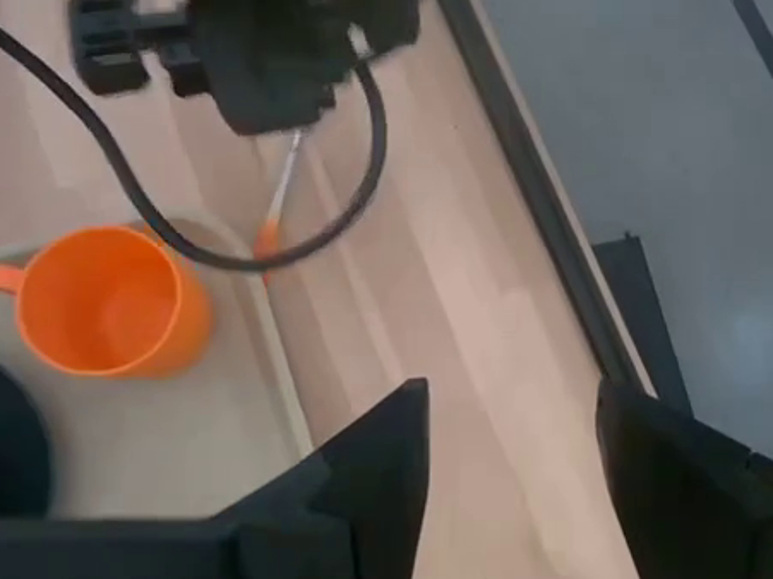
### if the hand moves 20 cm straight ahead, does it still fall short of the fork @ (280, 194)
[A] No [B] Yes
[B]

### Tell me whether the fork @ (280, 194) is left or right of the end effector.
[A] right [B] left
[B]

